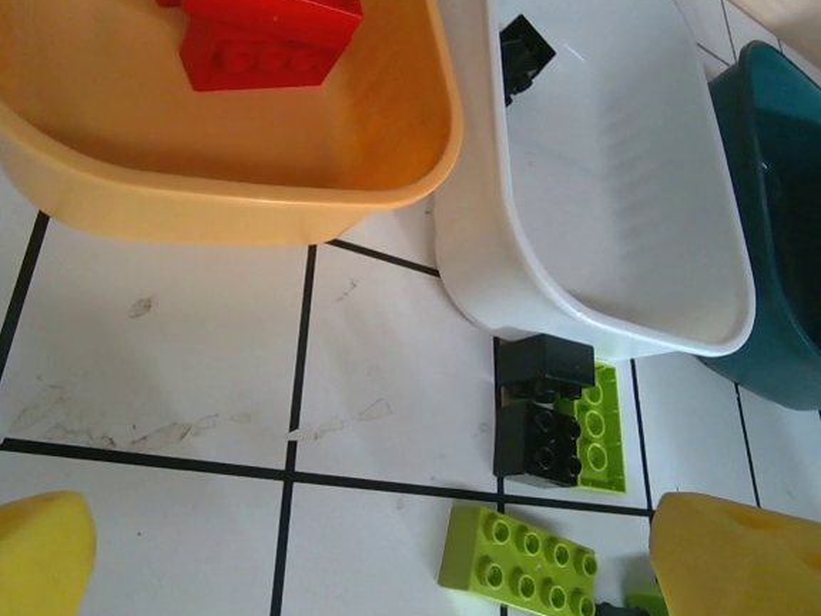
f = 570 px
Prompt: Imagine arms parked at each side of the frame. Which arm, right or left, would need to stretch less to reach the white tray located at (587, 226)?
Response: right

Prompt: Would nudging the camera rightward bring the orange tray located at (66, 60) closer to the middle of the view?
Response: no

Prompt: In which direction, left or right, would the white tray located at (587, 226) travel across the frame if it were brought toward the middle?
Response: left

